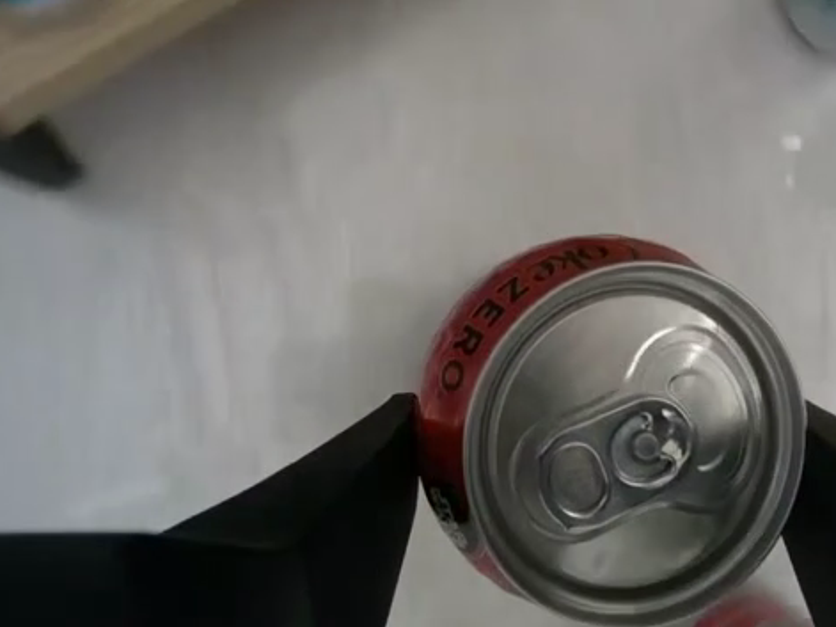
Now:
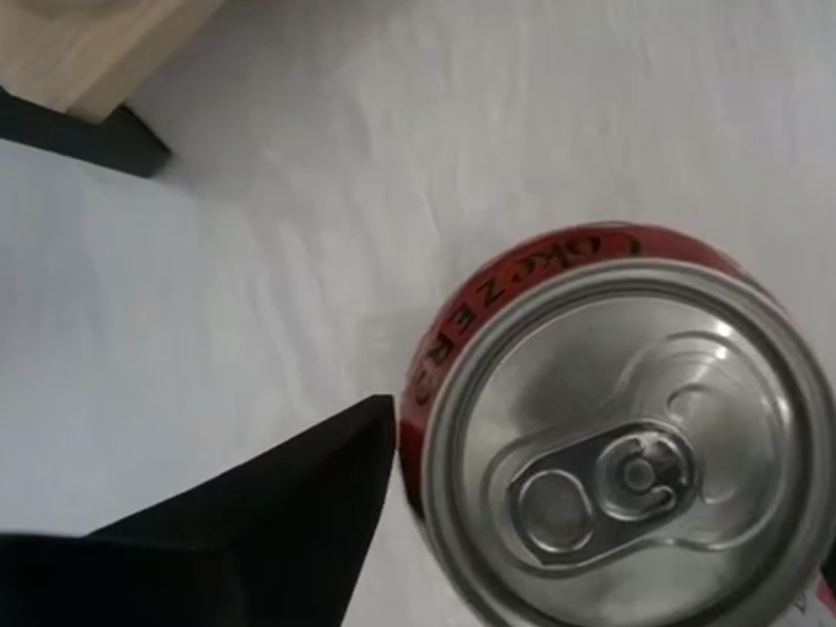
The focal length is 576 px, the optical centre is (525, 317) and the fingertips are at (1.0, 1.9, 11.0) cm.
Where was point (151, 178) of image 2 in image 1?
[57, 193]
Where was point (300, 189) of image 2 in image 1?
[218, 223]
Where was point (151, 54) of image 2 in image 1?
[84, 78]
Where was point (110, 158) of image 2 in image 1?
[16, 168]
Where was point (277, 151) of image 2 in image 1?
[200, 184]
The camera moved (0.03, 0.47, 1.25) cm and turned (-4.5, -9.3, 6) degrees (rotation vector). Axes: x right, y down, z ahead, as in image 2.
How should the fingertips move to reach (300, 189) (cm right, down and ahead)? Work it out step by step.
Match in image 1: (218, 223)
Lens distortion: small
Without the rotation = (218, 223) rotated by (4.5, 9.3, -6) degrees = (316, 210)
Shift in y = 210 - 189 = 21 px
Pixels from centre = 210 - 317 = -107 px
Depth = (focal length * move down - pixels from centre * move ahead) / shift = (576 * 0.47 - (-107) * 1.25) / 21 = (270.72 - (-133.75)) / 21 = 404.47 / 21 = 19.3 cm
Right of the camera = (x - centre x) * depth / focal length = (300 - 525) * 19.3 / 576 = -7.5 cm
Down from the camera = (y - centre y) * depth / focal length = (189 - 317) * 19.3 / 576 = -4.3 cm
From the fingertips = (right, down, depth) - fingertips = (-7.5, -4.3, 19.3) - (1.0, 1.9, 11.0) = (-8.5, -6.2, 8.3) cm
Between the fingers? no
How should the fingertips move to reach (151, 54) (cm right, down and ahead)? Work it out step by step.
Match in image 1: (84, 78)
Lens distortion: small
Without the rotation = (84, 78) rotated by (4.5, 9.3, -6) degrees = (184, 92)
Shift in y = 92 - 54 = 38 px
Pixels from centre = 92 - 317 = -225 px
Depth = (focal length * move down - pixels from centre * move ahead) / shift = (576 * 0.47 - (-225) * 1.25) / 38 = (270.72 - (-281.25)) / 38 = 551.97 / 38 = 14.5 cm
Right of the camera = (x - centre x) * depth / focal length = (151 - 525) * 14.5 / 576 = -9.4 cm
Down from the camera = (y - centre y) * depth / focal length = (54 - 317) * 14.5 / 576 = -6.6 cm
From the fingertips = (right, down, depth) - fingertips = (-9.4, -6.6, 14.5) - (1.0, 1.9, 11.0) = (-10.4, -8.5, 3.5) cm
Between the fingers? no
